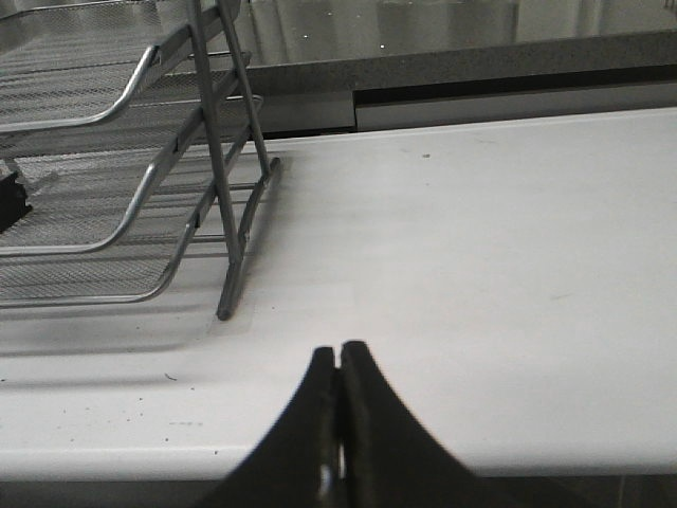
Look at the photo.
Question: How far is pixel <428, 451> from where the picture was taken?
Answer: Roughly 7.1 cm.

Question: How far is pixel <309, 197> from where the picture was taken?
Answer: Roughly 54.5 cm.

Question: How far is pixel <80, 410> from where the picture was taken?
Answer: Roughly 33.3 cm.

